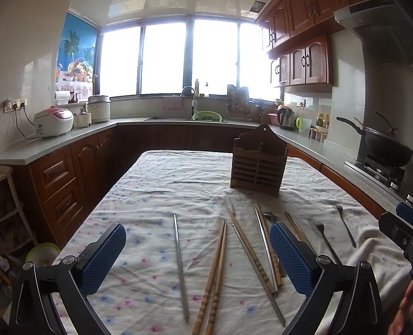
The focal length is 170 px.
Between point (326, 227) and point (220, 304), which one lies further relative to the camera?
point (326, 227)

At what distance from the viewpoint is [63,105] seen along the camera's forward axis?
123.3 centimetres

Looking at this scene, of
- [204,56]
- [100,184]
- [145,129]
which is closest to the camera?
[100,184]

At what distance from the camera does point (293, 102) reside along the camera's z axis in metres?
1.913

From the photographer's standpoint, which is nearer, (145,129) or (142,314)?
(142,314)

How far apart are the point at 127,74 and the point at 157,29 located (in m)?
0.793

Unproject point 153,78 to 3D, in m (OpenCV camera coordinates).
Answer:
(-0.711, -1.219, 2.073)

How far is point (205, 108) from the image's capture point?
202.5 cm

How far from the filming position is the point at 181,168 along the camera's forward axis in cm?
61.0

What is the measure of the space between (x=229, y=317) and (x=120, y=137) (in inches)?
68.04

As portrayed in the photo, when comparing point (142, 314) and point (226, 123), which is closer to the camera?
point (142, 314)

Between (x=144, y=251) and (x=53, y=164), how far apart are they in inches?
35.71

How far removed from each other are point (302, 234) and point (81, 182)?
4.255ft

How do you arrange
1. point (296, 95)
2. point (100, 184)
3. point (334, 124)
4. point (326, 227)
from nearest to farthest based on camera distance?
point (326, 227)
point (334, 124)
point (100, 184)
point (296, 95)

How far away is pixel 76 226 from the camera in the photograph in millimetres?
908

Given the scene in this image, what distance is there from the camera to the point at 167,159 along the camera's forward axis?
692mm

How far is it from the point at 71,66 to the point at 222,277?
7.748ft

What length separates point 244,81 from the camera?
6.990 feet

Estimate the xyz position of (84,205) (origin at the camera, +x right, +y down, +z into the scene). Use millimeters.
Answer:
(-898, 279, 1041)

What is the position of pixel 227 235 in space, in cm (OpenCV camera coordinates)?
(4.1, 12.7, 30.8)

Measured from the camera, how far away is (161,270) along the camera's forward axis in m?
0.218

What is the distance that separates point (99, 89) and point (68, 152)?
5.646 ft

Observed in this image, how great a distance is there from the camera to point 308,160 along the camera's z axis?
2.846ft
